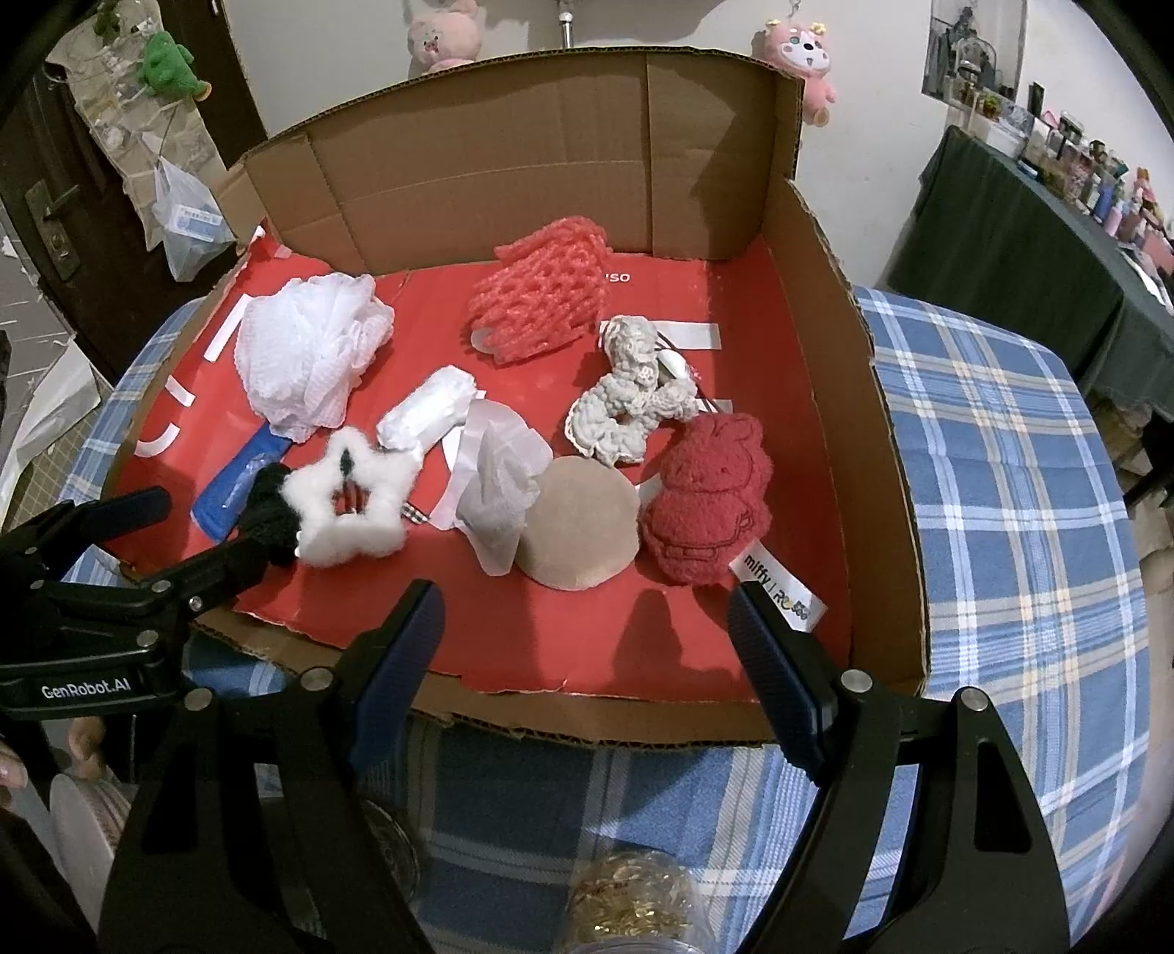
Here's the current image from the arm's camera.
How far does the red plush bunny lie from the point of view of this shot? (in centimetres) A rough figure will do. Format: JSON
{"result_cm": 15}
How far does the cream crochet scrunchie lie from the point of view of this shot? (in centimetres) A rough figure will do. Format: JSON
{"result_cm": 18}
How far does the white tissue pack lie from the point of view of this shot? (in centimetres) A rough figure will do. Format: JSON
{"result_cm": 19}
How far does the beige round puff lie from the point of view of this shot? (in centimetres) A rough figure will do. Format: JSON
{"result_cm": 17}
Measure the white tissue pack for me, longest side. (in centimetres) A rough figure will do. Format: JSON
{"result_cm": 5}
